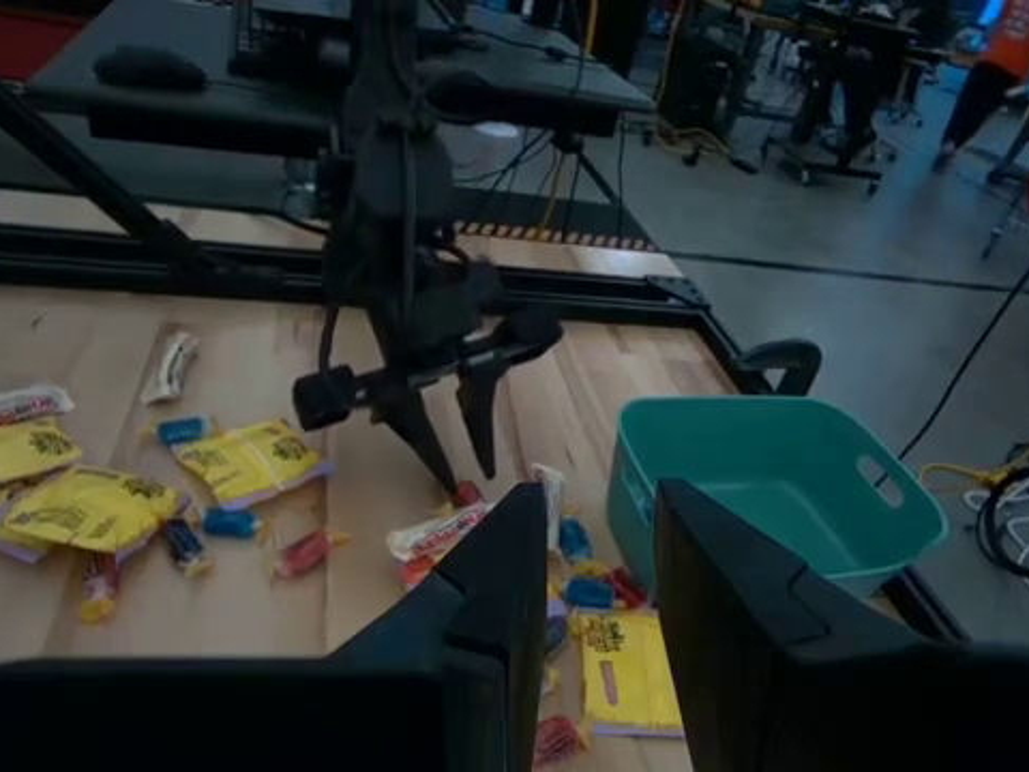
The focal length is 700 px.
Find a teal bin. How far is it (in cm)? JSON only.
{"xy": [779, 453], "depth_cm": 55.4}
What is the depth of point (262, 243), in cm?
70.6
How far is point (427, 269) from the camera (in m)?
0.433
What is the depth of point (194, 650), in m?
0.361
